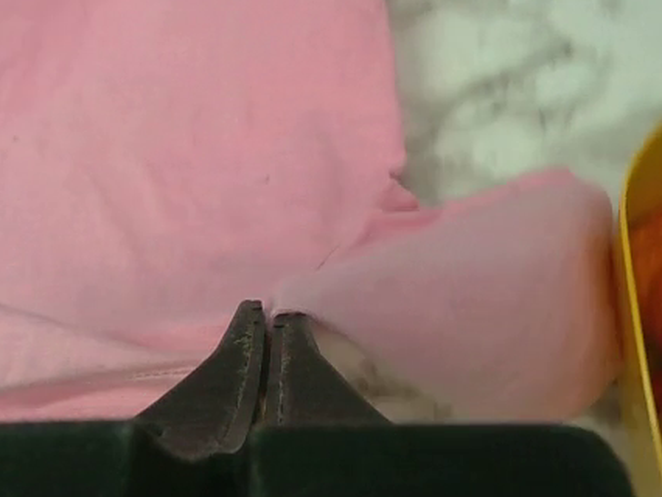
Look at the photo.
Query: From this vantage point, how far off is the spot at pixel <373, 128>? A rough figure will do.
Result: 14 inches
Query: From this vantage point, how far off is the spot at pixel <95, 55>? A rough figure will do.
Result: 17 inches
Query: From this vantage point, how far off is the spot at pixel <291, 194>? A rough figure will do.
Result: 14 inches
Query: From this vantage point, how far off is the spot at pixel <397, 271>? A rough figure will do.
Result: 7 inches
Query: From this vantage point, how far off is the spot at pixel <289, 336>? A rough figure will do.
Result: 5 inches
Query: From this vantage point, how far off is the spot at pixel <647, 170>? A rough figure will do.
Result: 9 inches
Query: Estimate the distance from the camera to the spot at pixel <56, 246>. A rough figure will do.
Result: 16 inches
